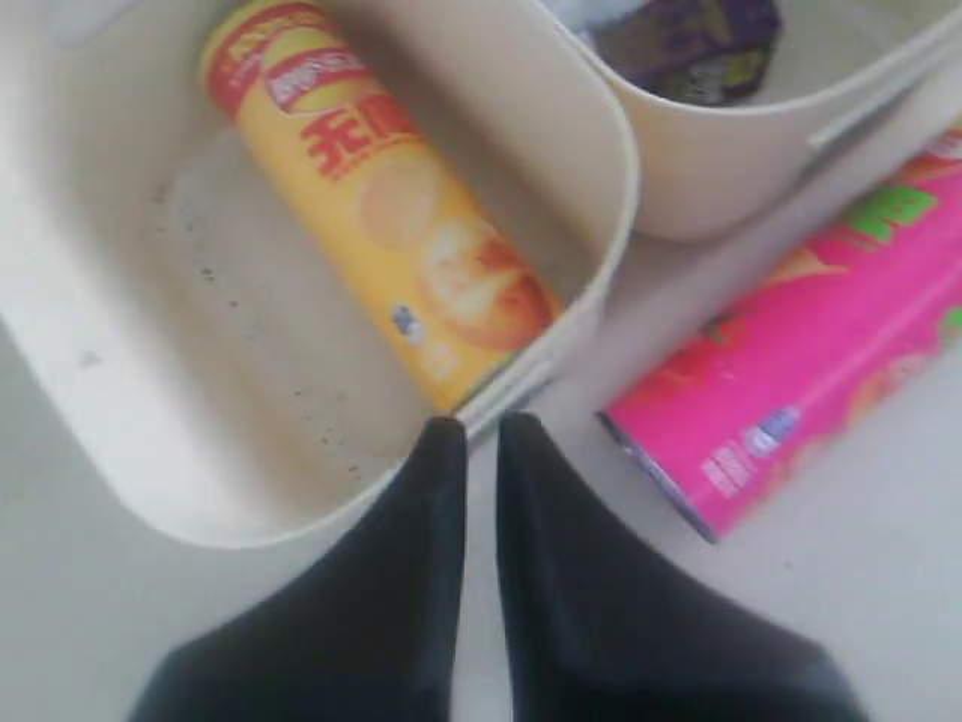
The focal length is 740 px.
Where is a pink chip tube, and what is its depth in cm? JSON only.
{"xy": [819, 376], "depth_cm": 26.4}
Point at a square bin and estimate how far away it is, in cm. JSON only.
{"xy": [707, 166], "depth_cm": 24.4}
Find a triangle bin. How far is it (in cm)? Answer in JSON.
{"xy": [90, 406], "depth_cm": 24.0}
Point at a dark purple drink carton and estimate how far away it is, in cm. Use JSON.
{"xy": [692, 38], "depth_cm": 33.0}
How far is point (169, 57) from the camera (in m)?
0.350
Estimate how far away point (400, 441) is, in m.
0.344
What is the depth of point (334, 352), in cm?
36.1
